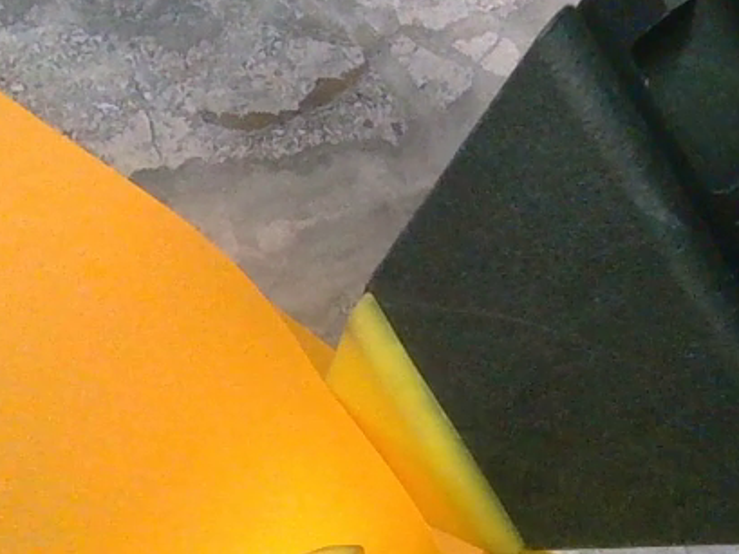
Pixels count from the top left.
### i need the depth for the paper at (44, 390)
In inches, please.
5 inches

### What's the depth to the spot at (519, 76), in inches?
3 inches

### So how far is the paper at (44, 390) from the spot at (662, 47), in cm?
11 centimeters

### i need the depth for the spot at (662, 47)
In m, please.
0.07 meters

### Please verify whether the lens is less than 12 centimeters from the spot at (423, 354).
yes

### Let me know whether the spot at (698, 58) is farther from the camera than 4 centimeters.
yes

